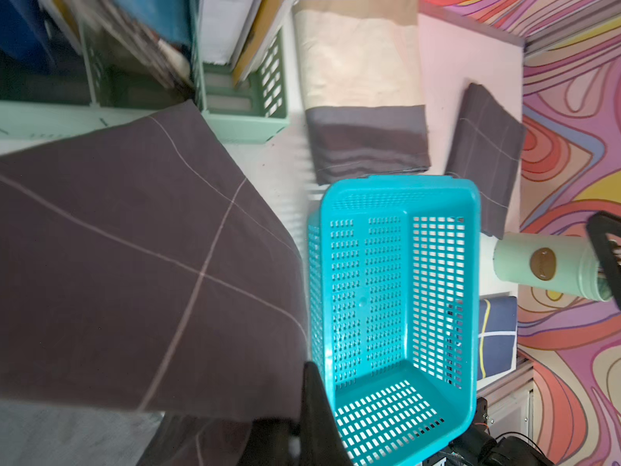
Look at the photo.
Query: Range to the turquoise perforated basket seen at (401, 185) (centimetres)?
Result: Somewhere near 32.3 cm.
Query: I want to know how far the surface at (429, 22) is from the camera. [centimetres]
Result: I'd say 47.2 cm.
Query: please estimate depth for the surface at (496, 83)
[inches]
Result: Approximately 22.3 in.
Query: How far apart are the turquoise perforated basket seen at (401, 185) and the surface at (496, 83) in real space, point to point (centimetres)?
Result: Roughly 44.2 cm in a straight line.
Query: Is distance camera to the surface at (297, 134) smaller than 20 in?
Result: Yes.
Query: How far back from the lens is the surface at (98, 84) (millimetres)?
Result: Approximately 198 mm.
